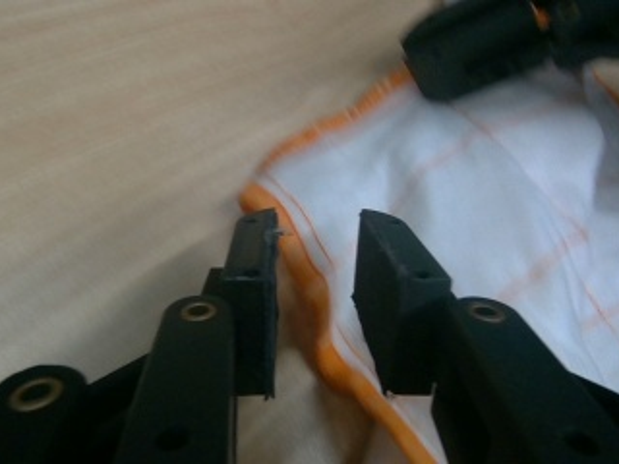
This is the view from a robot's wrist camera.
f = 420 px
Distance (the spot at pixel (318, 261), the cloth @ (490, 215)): 73 millimeters
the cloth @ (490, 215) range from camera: 153 millimeters
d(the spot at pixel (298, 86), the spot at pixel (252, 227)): 92 millimeters
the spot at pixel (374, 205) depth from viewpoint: 139 millimeters
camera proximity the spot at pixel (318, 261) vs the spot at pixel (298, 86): The spot at pixel (318, 261)
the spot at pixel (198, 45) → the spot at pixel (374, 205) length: 92 millimeters
